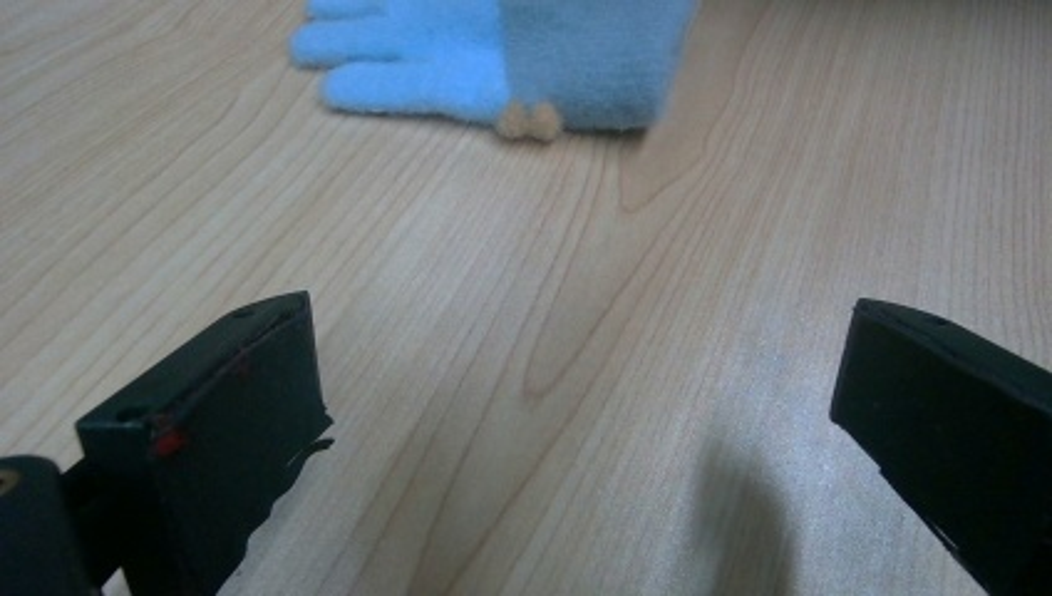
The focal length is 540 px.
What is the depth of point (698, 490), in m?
0.10
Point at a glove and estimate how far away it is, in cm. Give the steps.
Position in the image: (532, 68)
Edges: (331, 69), (673, 69)
Apparent size = 673 − 331 = 342 px
Real size ≈ 10.4 cm
Depth = focal length × real size / apparent size = 540 × 10.4 / 342 = 16.4 cm
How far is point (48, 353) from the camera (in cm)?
12.4
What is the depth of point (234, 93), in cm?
17.2
